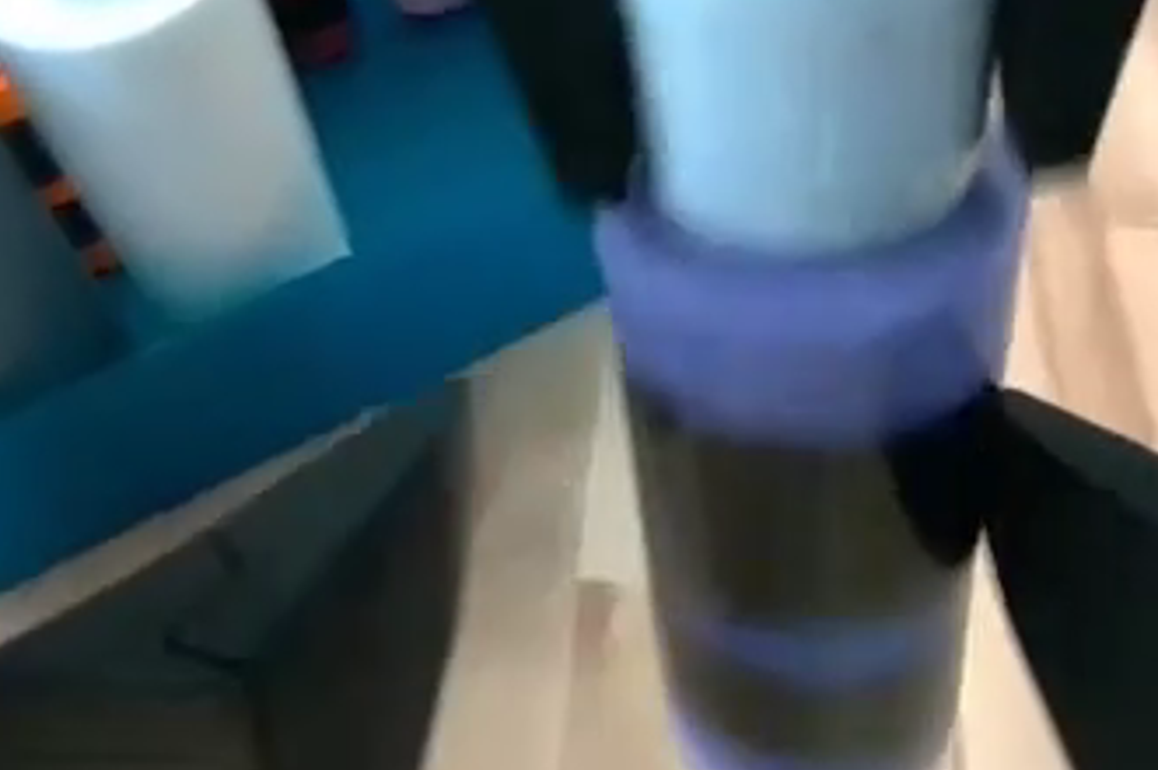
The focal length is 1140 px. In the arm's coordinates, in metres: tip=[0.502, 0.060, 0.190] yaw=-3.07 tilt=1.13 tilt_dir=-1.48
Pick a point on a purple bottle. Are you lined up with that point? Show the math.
Purple bottle: at (816, 292)
Where the gripper would land if it went straight down: (727, 432)
Error right in the image ≈ 0.004 m
Error up in the image ≈ -0.014 m (measured parallel to the ground, though from here the point appears above the landing spot)
Image right, in the arm's axes = (cos(yaw), sin(yaw)) = (cos(-3.07), sin(-3.07)) = (-0.997, -0.072)
Image up, in the arm's axes = (-sin(yaw), cos(yaw)) = (0.072, -0.997)
Move = error right × image right + error up × image up = 0.004 × (-0.997, -0.072) + (-0.014) × (0.072, -0.997) = (-0.005, 0.014) m
New position = tip + move = (0.502, 0.060) + (-0.005, 0.014) = (0.497, 0.074) m
Distance to move = √((-0.005)² + 0.014²) = 0.015 m
Lined up (within 0.02 m)? 0.015 < 0.02, so yes
